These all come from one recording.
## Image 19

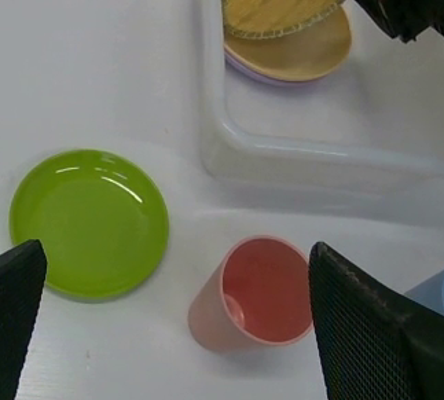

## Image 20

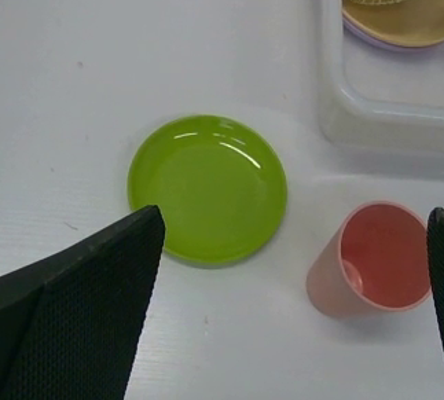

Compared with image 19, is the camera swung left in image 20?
yes

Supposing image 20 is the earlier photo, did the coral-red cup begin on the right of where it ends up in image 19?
yes

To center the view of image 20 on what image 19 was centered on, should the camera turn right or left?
right

